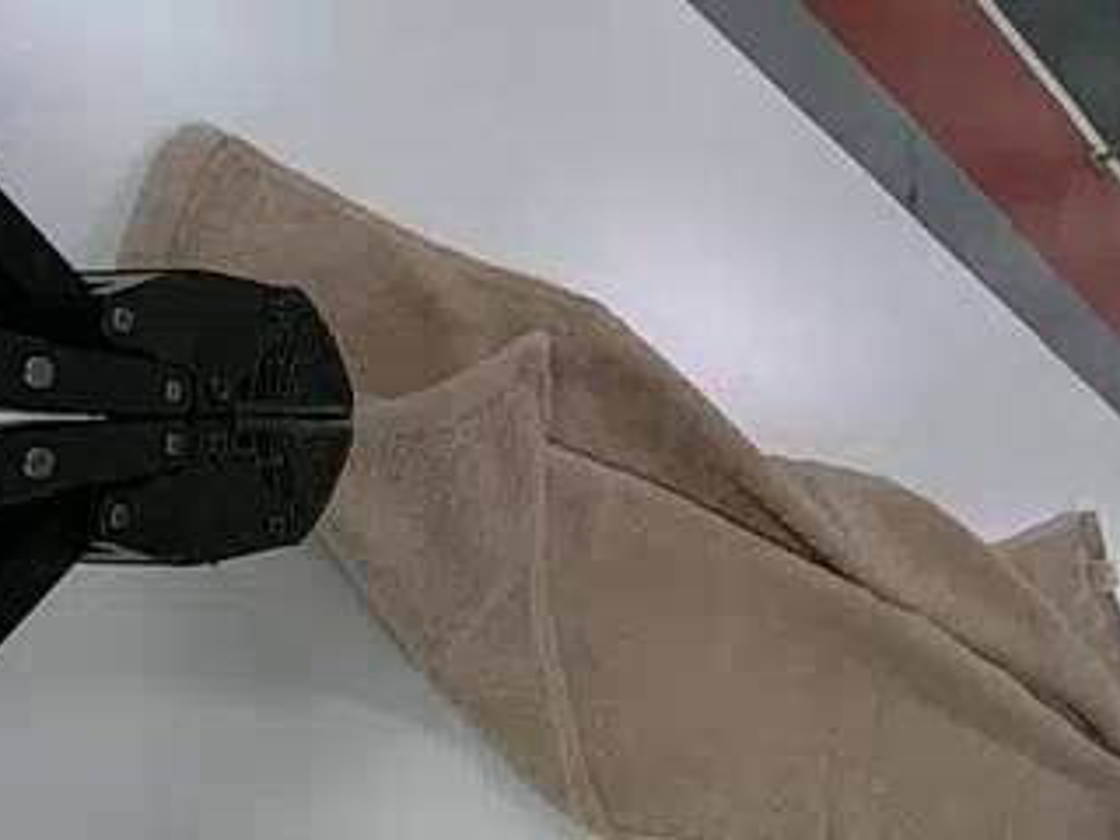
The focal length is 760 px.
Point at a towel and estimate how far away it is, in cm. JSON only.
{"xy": [736, 645], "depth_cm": 40.5}
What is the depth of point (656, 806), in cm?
35.7
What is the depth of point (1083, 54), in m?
3.27
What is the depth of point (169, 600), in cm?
26.6
